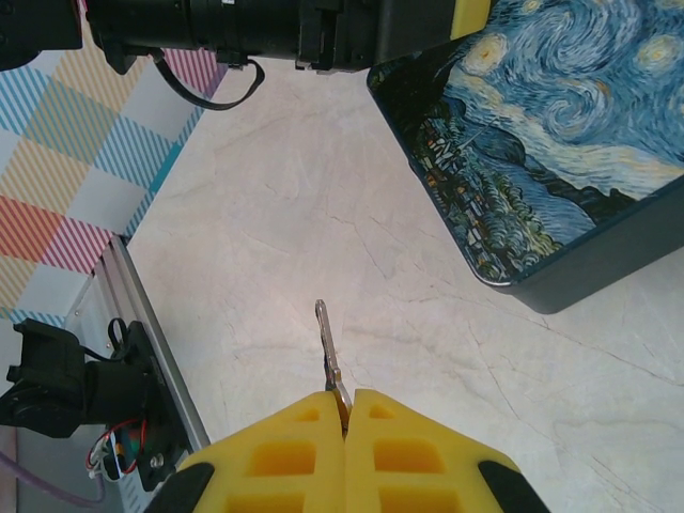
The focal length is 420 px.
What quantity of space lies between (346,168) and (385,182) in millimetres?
48

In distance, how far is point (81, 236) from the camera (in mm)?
646

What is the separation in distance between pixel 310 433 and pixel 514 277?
5.00 inches

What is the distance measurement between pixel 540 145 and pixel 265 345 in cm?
27.0

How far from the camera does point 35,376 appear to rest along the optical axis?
0.347m

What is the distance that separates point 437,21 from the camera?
19.5 centimetres

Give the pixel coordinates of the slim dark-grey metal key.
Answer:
[332, 354]

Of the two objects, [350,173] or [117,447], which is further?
[117,447]

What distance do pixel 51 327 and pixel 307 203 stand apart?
0.268 meters

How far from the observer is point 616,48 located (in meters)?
0.171

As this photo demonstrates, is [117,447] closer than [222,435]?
No

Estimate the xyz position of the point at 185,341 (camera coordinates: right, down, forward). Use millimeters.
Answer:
(-162, 89, 449)

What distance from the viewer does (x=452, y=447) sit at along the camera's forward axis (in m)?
0.067

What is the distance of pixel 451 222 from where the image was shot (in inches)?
7.78

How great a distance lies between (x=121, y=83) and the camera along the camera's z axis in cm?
57.3

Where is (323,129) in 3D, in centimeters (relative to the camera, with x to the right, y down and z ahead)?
(-1.3, -12.3, 40.3)

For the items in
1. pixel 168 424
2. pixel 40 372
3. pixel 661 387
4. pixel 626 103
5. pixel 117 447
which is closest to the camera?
pixel 626 103

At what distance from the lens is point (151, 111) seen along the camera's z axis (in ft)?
2.012
